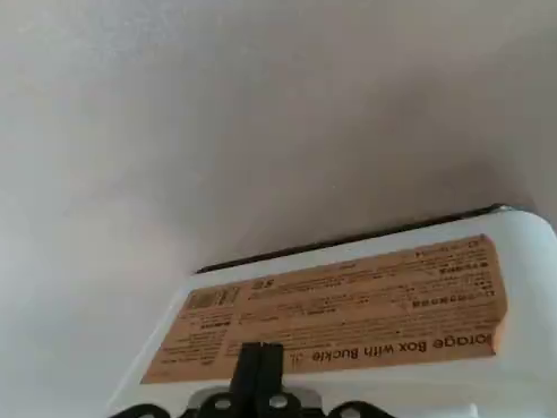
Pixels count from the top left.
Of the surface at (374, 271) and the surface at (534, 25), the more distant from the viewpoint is the surface at (374, 271).
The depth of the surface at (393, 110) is 0.177 m.
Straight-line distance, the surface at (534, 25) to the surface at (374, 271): 0.109 m.
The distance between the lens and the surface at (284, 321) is 0.185 m.
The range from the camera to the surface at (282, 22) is 0.166 m.
